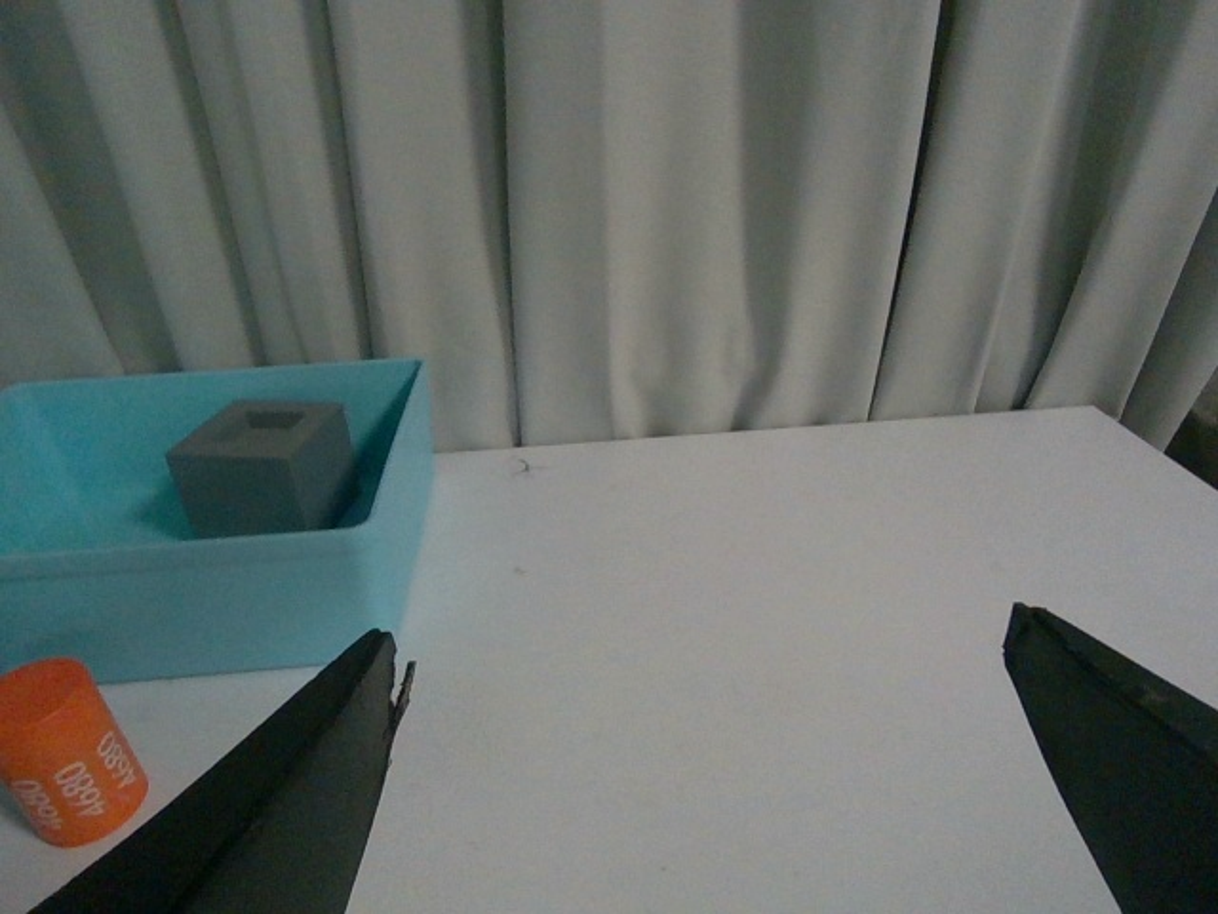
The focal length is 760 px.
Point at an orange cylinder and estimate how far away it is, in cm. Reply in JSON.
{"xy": [73, 775], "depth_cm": 34.6}
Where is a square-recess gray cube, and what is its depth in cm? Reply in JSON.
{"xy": [269, 465], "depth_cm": 50.7}
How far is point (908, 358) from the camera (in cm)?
68.2
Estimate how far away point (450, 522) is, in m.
0.60
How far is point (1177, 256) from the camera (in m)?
0.63
